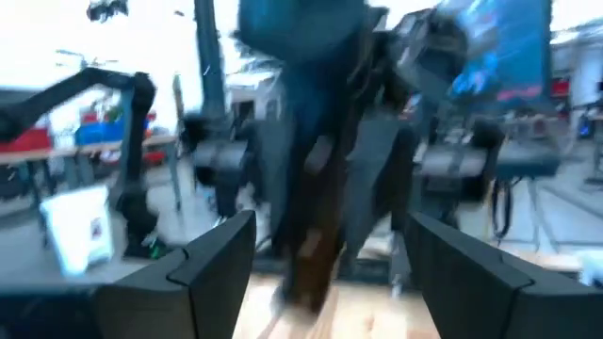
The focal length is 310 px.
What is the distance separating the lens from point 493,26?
758 millimetres

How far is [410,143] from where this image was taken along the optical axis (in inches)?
6.30

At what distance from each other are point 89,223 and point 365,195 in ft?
9.874

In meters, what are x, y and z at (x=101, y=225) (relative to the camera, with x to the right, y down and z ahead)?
(-1.733, 0.471, 2.623)

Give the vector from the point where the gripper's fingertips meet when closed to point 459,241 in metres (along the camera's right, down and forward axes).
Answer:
(0.030, 0.000, -0.030)

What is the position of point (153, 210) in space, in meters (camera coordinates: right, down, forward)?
(-0.341, 0.090, 0.698)

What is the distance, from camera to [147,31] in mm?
3691

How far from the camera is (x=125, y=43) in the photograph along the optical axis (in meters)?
3.695

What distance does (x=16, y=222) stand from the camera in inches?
108.90

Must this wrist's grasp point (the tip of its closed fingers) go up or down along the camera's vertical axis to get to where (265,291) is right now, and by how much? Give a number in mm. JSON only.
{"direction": "down", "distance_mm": 189}

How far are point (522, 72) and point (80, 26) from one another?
4522 mm

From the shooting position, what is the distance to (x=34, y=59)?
11.285 ft

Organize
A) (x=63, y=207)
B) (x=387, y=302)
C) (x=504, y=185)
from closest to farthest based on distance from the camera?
(x=387, y=302) < (x=504, y=185) < (x=63, y=207)

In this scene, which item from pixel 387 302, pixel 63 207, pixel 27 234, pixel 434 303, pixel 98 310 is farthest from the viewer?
pixel 27 234

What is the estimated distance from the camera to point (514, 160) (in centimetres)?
82.6

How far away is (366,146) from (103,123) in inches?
143.87

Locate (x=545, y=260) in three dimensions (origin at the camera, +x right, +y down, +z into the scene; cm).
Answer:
(42.4, 15.5, 52.7)

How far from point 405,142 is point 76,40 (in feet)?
15.247

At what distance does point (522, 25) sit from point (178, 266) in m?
0.859

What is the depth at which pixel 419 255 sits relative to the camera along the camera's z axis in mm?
93

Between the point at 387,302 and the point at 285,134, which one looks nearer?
the point at 285,134

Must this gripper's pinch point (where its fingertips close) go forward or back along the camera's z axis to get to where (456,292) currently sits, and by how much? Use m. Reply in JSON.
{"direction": "back", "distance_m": 0.033}

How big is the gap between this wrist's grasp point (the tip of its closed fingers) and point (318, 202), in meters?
0.039

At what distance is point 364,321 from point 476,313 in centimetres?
40.8

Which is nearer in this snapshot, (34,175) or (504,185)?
(504,185)

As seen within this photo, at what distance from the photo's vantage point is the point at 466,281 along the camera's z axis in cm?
7.2

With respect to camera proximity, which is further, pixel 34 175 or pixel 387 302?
pixel 34 175
